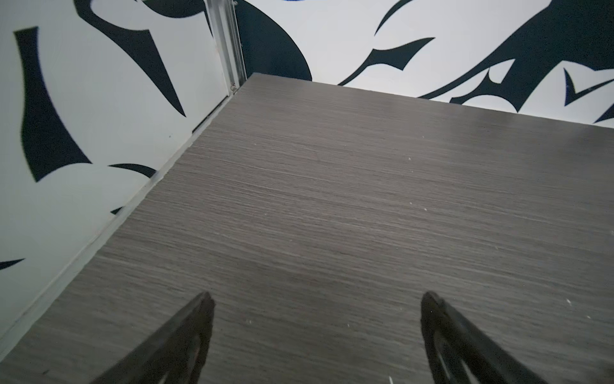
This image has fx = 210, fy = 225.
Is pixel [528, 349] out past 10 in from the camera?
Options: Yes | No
No
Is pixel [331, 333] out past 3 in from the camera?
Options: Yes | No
Yes
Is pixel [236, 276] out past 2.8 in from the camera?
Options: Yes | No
Yes
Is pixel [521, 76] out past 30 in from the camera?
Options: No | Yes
No
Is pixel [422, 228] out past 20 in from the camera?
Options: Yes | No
No
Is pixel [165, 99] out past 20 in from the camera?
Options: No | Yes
No
